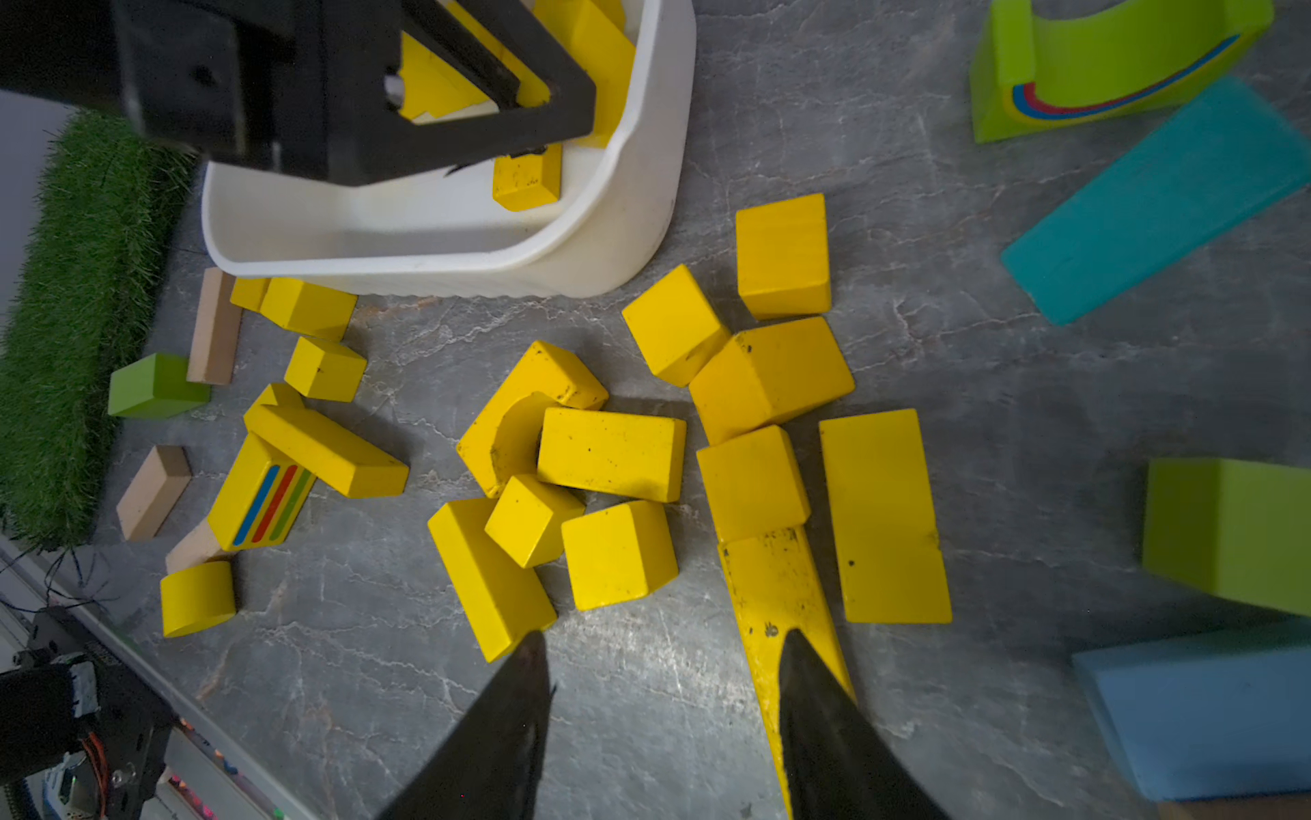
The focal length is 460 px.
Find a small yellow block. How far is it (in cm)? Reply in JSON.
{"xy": [616, 542], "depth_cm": 16.2}
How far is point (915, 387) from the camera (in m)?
0.160
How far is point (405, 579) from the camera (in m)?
0.236
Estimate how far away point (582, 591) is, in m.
0.164
